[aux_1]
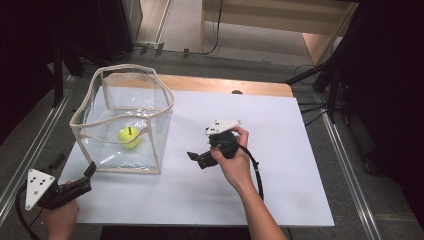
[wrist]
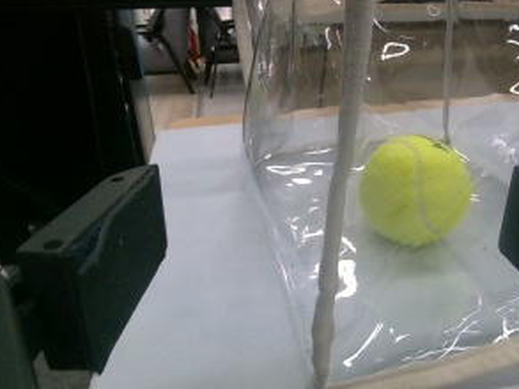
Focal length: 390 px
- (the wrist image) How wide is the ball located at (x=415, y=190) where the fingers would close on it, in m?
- 0.068m
